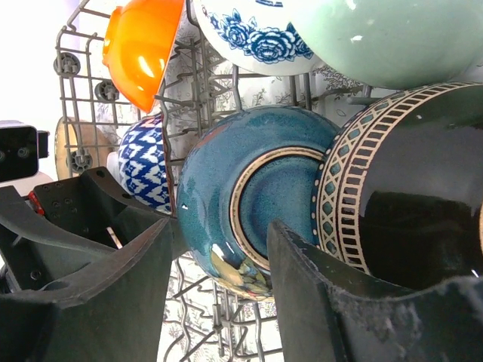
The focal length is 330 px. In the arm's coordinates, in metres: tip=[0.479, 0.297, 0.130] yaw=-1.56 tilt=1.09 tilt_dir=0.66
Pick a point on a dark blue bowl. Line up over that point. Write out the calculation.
Dark blue bowl: at (254, 158)
Where the gripper would land: (228, 223)
Error right in the image ≈ 0.005 m
Error up in the image ≈ 0.030 m
Image right, in the arm's axes = (cos(yaw), sin(yaw)) = (cos(-1.56), sin(-1.56)) = (0.011, -1.000)
Image up, in the arm's axes = (-sin(yaw), cos(yaw)) = (1.000, 0.011)
Move = error right × image right + error up × image up = 0.005 × (0.011, -1.000) + 0.030 × (1.000, 0.011) = (0.030, -0.005) m
Target = tip + move = (0.479, 0.297) + (0.030, -0.005) = (0.509, 0.292) m
Length of the move = √(0.030² + (-0.005)²) = 0.030 m
Already lined up (within 0.02 m)? 0.030 ≥ 0.02, so no
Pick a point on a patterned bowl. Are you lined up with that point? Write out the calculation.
Patterned bowl: at (146, 175)
Where the gripper would land: (228, 223)
Error right in the image ≈ -0.136 m
Error up in the image ≈ 0.015 m
Image right, in the arm's axes = (cos(yaw), sin(yaw)) = (cos(-1.56), sin(-1.56)) = (0.011, -1.000)
Image up, in the arm's axes = (-sin(yaw), cos(yaw)) = (1.000, 0.011)
Move = error right × image right + error up × image up = -0.136 × (0.011, -1.000) + 0.015 × (1.000, 0.011) = (0.014, 0.136) m
Target = tip + move = (0.479, 0.297) + (0.014, 0.136) = (0.493, 0.433) m
Length of the move = √(0.014² + 0.136²) = 0.137 m
Lined up (within 0.02 m)? 0.137 ≥ 0.02, so no
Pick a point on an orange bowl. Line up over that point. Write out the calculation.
Orange bowl: at (143, 22)
Where the gripper would land: (228, 223)
Error right in the image ≈ -0.149 m
Error up in the image ≈ 0.146 m
Image right, in the arm's axes = (cos(yaw), sin(yaw)) = (cos(-1.56), sin(-1.56)) = (0.011, -1.000)
Image up, in the arm's axes = (-sin(yaw), cos(yaw)) = (1.000, 0.011)
Move = error right × image right + error up × image up = -0.149 × (0.011, -1.000) + 0.146 × (1.000, 0.011) = (0.144, 0.151) m
Target = tip + move = (0.479, 0.297) + (0.144, 0.151) = (0.623, 0.448) m
Length of the move = √(0.144² + 0.151²) = 0.209 m
Already lined up (within 0.02 m)? 0.209 ≥ 0.02, so no
